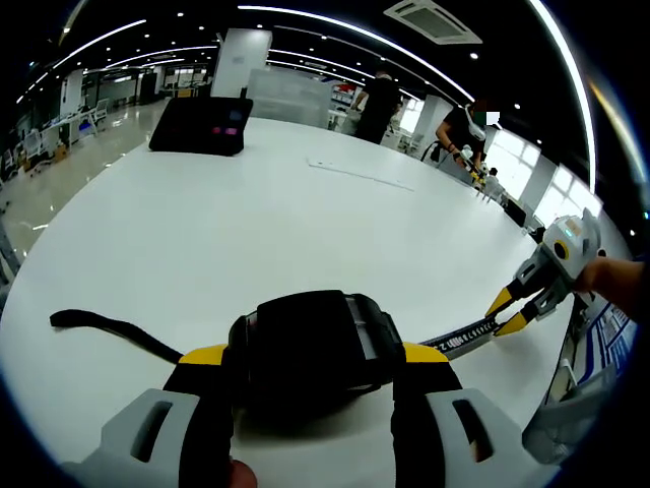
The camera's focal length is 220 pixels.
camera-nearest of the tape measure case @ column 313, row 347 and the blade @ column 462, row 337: the tape measure case
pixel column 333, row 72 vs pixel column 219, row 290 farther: pixel column 333, row 72
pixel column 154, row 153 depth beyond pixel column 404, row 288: 4.6 in
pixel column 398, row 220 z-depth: 14.5 in
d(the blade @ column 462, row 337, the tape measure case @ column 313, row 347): 7.9 in
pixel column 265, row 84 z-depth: 33.8 in
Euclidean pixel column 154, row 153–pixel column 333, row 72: 251.6 in
